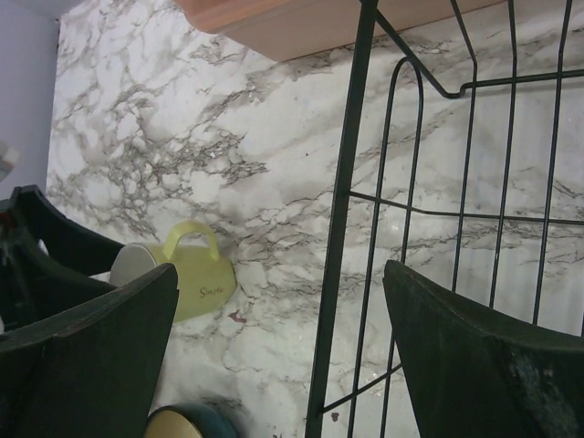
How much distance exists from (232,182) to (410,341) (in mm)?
341

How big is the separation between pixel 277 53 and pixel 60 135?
531 millimetres

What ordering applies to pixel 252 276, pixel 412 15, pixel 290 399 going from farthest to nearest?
pixel 252 276 > pixel 290 399 > pixel 412 15

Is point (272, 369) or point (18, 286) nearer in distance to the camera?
point (18, 286)

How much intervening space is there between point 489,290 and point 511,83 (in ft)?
0.519

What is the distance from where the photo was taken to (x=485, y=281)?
0.898ft

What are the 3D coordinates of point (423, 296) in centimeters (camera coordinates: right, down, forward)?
(3.7, 2.1, 10.1)

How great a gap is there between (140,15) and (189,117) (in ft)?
0.733

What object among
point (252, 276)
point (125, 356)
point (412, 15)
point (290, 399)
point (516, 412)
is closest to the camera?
point (516, 412)

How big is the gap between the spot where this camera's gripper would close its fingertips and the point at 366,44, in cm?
11.8

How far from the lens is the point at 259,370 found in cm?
38.6

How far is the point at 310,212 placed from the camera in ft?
1.190

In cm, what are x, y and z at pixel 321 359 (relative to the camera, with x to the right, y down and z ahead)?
(1.4, 6.9, 17.9)

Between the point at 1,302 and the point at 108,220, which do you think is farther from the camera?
the point at 108,220

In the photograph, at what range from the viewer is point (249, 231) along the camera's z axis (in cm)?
40.6

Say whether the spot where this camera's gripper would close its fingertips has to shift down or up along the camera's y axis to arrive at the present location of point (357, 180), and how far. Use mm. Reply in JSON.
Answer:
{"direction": "up", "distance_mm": 58}

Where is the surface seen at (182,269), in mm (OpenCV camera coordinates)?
(-105, 46, 337)

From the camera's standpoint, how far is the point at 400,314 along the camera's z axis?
0.123 m

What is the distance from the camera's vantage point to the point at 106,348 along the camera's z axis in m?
0.090

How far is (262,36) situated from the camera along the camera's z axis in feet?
1.054

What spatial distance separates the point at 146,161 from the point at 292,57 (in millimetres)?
269

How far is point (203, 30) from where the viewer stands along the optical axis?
30.5cm

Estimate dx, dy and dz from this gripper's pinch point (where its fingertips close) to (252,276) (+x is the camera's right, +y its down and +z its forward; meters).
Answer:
(-0.041, 0.043, 0.250)

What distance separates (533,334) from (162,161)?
19.60 inches

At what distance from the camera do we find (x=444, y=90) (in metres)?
0.288

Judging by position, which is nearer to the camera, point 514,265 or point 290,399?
point 514,265

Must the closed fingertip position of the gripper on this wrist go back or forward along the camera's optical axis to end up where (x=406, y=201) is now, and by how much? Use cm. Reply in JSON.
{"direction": "forward", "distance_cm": 16.2}
